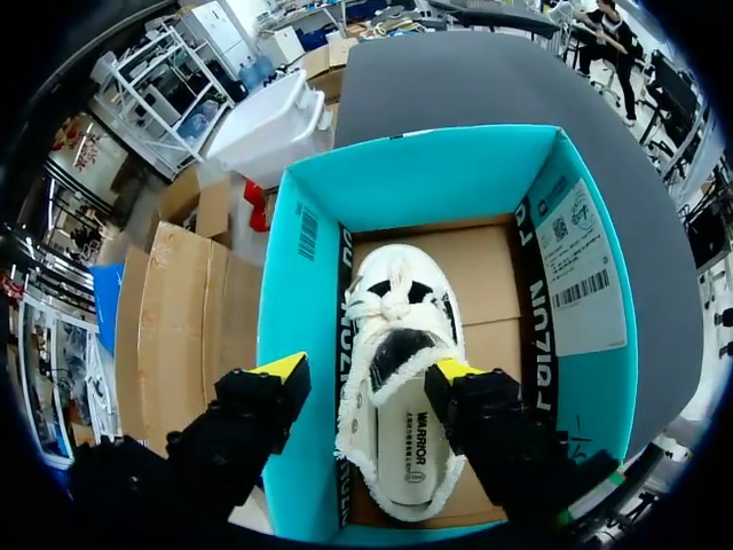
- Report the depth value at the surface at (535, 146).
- I'd say 0.134 meters.
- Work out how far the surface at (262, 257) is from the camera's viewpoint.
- Its depth is about 1.294 meters.
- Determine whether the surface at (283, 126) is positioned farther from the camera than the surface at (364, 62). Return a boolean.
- True
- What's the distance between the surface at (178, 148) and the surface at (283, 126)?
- Roughly 2.458 meters in a straight line.
